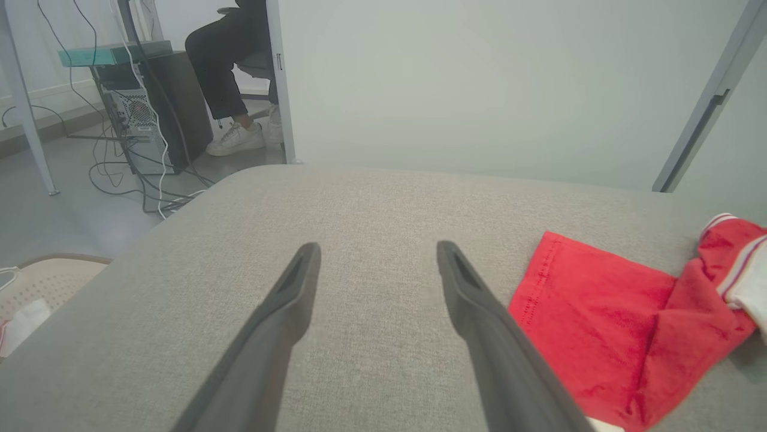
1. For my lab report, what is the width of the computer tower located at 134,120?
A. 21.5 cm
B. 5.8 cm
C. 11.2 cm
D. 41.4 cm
D
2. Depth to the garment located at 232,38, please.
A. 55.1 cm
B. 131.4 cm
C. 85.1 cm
B
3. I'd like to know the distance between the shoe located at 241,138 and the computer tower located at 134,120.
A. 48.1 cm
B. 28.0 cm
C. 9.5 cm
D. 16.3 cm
A
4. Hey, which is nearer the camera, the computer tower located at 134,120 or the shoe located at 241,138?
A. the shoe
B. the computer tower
B
